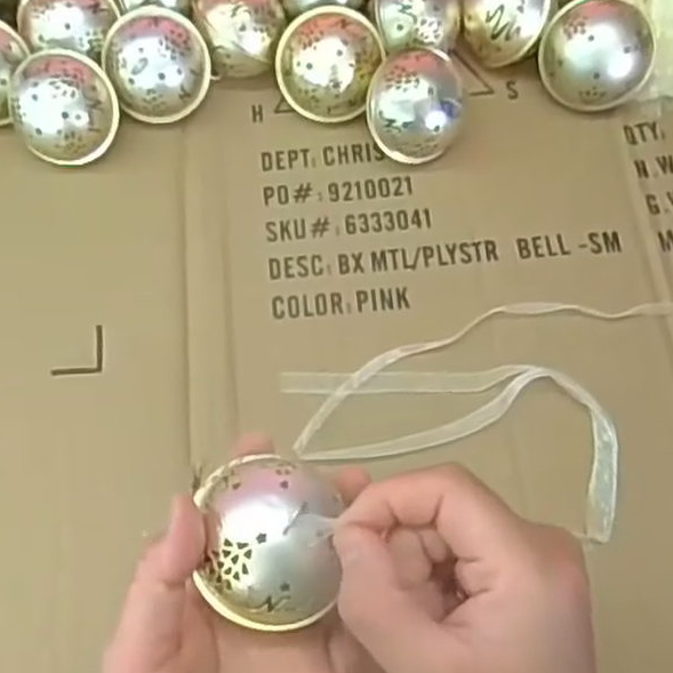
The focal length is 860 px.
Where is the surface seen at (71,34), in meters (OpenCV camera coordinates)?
(-0.149, -0.170, 0.476)

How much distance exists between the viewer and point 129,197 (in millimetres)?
486

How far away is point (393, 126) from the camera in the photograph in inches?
18.18

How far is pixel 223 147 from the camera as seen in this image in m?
0.501

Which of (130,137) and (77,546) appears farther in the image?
(130,137)

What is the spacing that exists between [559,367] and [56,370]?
25.9 cm

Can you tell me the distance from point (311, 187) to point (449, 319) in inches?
4.42

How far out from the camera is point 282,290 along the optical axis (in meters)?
0.462

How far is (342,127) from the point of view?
0.510 m

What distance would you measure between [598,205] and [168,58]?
25.1cm

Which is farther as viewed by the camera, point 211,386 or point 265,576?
point 211,386

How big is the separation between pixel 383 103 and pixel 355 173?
0.160 ft

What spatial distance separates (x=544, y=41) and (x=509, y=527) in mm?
327

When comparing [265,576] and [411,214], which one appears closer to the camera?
[265,576]

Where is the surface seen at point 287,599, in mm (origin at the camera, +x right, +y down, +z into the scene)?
(-16, 85, 278)

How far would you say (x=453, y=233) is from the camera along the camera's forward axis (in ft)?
1.563

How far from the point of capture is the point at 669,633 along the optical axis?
387 millimetres

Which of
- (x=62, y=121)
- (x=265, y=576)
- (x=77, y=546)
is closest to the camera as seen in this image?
(x=265, y=576)

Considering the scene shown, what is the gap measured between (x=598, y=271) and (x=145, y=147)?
26.5cm

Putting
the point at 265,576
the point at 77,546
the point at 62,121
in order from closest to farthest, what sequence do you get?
1. the point at 265,576
2. the point at 77,546
3. the point at 62,121

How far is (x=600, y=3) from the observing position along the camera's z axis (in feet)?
1.549

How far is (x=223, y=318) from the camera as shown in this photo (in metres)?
0.454

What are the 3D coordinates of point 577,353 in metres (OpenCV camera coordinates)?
(0.124, 0.009, 0.446)
